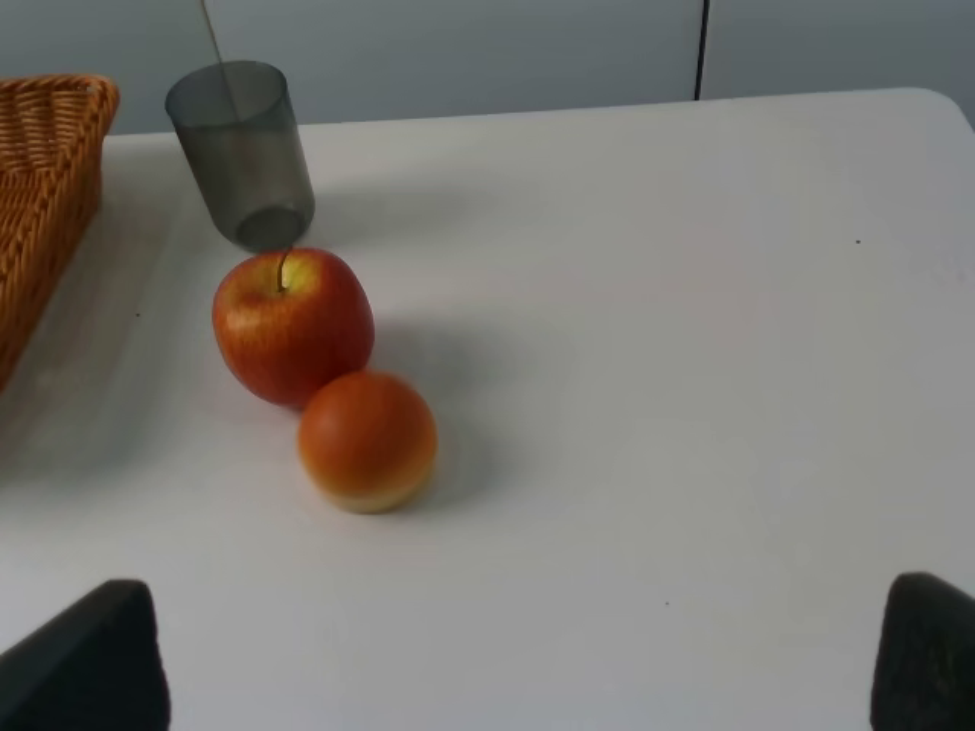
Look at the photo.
Suppose the robot wants the red apple dead centre in its view. Should it rotate the camera right or left? -> left
Which vertical edge of the picture, left or right, is furthest from the red apple? -> right
From the camera's view, which side of the gripper, right or left, is opposite the side the round orange-peach fruit at pixel 367,442 is on? -> right
